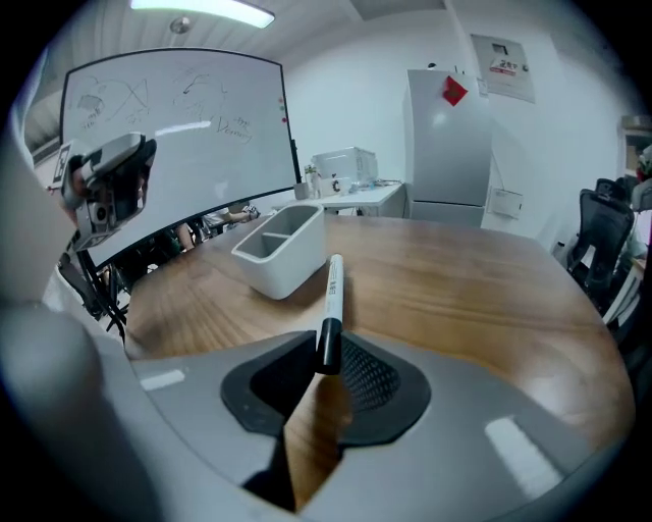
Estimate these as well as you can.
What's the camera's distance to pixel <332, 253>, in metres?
Somewhere near 0.279 metres.
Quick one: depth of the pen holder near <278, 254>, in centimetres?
Approximately 16.1 centimetres.
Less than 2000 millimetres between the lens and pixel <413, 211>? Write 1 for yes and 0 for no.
1
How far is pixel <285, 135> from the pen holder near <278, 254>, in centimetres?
Approximately 104.1 centimetres.
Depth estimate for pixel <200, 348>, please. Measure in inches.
The depth is 5.0 inches.
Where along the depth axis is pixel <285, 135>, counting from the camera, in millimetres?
I'd say 814 millimetres.
